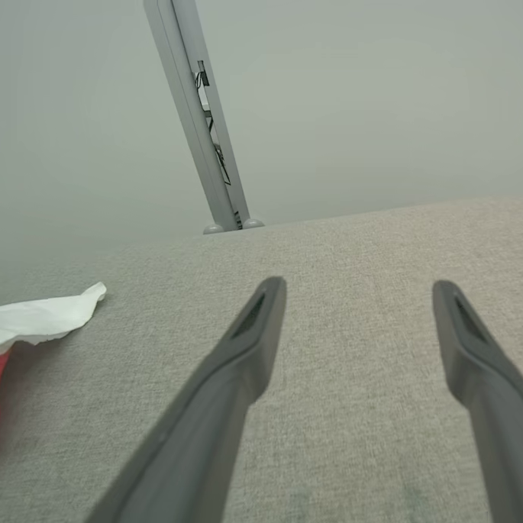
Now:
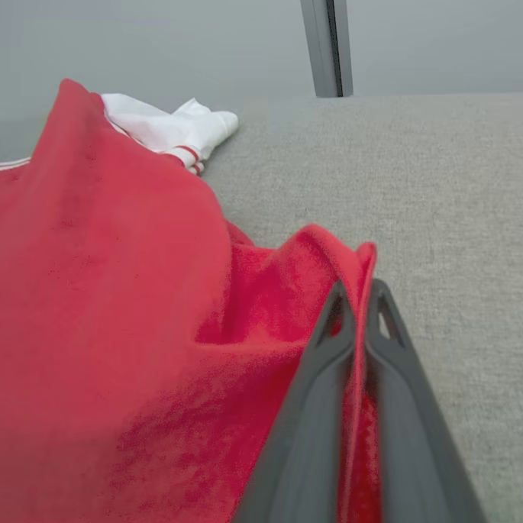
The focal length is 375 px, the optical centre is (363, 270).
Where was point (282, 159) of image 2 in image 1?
[157, 305]
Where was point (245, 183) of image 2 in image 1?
[118, 336]
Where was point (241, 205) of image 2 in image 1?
[112, 359]
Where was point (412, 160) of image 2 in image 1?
hidden
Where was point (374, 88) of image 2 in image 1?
[269, 210]
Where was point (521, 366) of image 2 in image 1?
[355, 475]
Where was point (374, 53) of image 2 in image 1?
[263, 183]
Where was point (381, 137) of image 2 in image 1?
[251, 271]
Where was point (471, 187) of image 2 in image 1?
[324, 310]
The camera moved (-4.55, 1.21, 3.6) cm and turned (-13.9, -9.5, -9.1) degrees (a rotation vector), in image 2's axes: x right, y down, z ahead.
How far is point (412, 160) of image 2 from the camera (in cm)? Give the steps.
In image 1: hidden, so can't triangulate
Depth ~ 23.7 cm
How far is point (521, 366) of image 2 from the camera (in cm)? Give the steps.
In image 1: (355, 475)
Lens distortion: small
Without the rotation = (355, 475) rotated by (13.9, 9.5, 9.1) degrees = (393, 371)
Disparity in x = 393 - 521 = -128 px
Pixels from centre = 393 - 363 = 30 px
Depth = (focal length * move right - pixels from centre * move ahead) / disparity = (375 * (-4.55) - 30 * 3.6) / (-128) = (-1706.25 - 108) / (-128) = -1814.25 / (-128) = 14.2 cm
